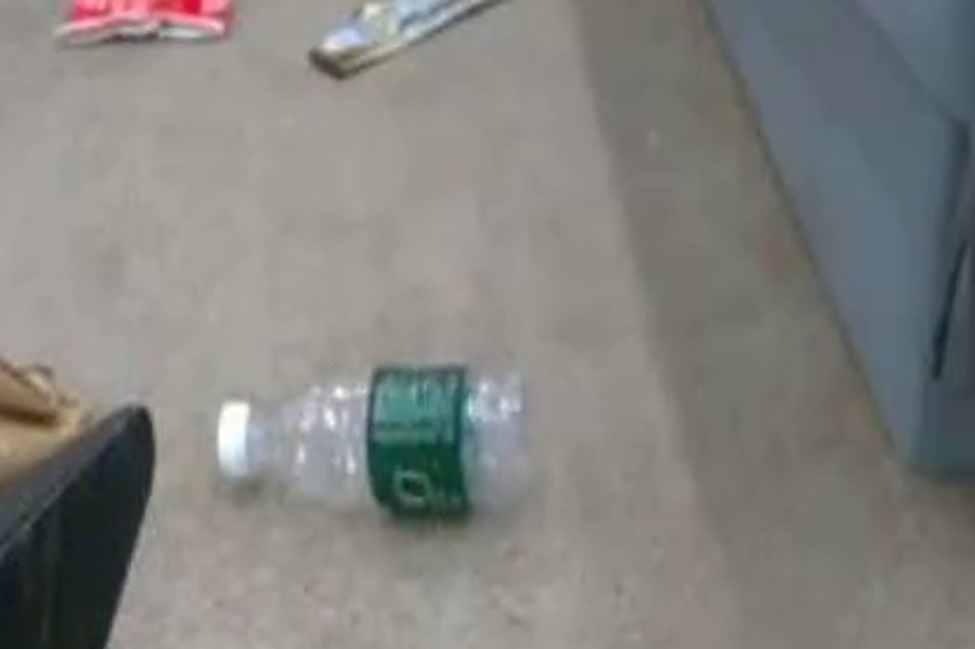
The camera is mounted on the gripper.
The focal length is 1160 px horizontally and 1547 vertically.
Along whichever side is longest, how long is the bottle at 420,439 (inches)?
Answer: 6.9 inches
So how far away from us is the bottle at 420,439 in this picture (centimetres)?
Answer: 62.2 centimetres
